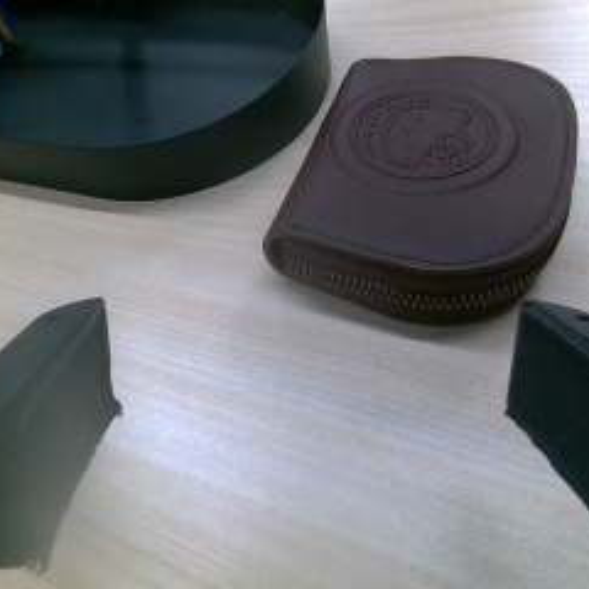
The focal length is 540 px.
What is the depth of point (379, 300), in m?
0.164
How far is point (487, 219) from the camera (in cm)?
15.4
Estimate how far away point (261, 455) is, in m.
0.154
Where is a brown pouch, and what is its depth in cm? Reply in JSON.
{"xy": [420, 224], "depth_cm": 15.7}
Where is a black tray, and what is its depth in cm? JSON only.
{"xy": [146, 96], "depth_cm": 27.0}
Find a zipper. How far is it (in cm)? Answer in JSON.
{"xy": [325, 278], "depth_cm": 17.0}
